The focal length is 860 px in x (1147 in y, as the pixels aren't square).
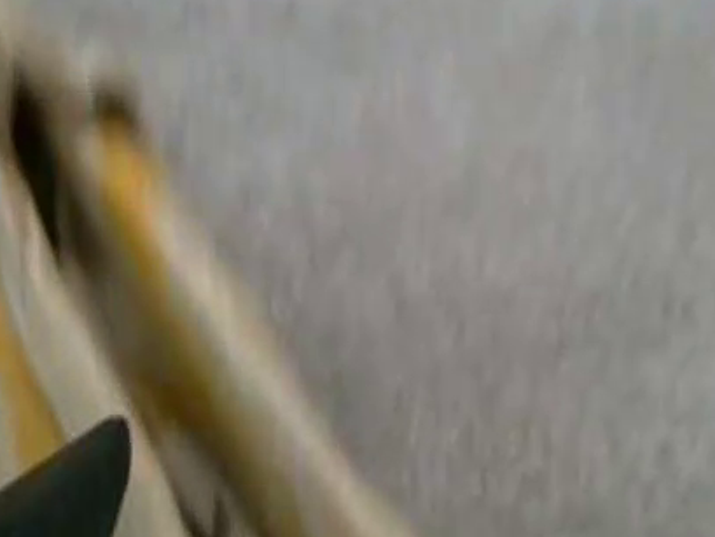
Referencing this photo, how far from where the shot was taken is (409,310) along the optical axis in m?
0.210

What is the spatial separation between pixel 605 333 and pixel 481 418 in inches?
1.58

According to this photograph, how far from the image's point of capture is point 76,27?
0.744ft

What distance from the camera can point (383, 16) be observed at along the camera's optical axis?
0.813 feet

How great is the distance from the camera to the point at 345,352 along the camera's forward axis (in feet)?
0.664

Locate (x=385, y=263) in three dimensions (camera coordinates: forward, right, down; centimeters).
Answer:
(21.4, 0.7, -0.1)

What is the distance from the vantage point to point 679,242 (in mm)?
233

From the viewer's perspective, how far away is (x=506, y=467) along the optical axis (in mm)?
197

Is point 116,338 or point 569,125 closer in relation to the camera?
point 116,338

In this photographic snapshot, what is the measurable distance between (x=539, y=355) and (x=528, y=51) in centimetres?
7.6

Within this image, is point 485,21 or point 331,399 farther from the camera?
point 485,21

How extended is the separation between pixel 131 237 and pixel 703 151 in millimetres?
168

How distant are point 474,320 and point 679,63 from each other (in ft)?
0.338

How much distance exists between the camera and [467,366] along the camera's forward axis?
0.206 m

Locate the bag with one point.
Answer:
(147, 401)

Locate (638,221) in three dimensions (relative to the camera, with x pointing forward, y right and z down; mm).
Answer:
(234, 77, -10)

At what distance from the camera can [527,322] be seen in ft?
0.703
